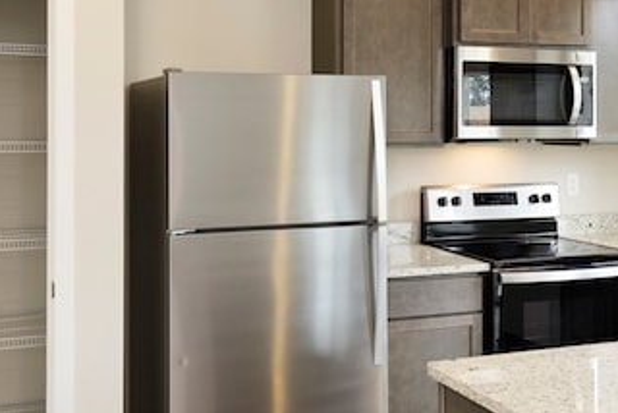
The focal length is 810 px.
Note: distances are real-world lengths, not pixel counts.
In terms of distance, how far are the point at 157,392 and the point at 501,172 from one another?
2055 millimetres

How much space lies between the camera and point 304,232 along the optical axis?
2.91 meters

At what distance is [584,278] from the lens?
3499 mm

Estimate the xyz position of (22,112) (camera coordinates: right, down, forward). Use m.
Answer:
(-1.19, -0.39, 3.34)

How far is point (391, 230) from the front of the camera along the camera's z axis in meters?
3.86

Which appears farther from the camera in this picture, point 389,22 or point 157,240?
point 389,22

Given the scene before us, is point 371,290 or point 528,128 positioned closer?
point 371,290

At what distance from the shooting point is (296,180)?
2.88 metres

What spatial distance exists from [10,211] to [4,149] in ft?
1.01

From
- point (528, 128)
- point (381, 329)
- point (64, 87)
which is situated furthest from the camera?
point (528, 128)

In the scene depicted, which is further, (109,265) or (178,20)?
(178,20)

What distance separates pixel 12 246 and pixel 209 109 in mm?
1094

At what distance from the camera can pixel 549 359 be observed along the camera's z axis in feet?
6.45

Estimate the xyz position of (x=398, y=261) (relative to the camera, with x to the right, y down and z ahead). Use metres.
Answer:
(0.37, 0.22, 3.38)

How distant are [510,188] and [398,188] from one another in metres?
0.59

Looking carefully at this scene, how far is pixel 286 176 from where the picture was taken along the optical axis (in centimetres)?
287

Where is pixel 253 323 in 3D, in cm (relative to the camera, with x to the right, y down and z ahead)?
(-19, 40, 286)

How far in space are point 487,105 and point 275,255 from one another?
4.41 feet

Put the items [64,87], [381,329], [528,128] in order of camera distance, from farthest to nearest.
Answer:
[528,128], [381,329], [64,87]

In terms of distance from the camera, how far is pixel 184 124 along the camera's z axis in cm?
272

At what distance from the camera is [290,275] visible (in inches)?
114

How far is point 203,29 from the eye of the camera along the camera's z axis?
3.52 meters

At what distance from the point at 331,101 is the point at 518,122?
116 cm
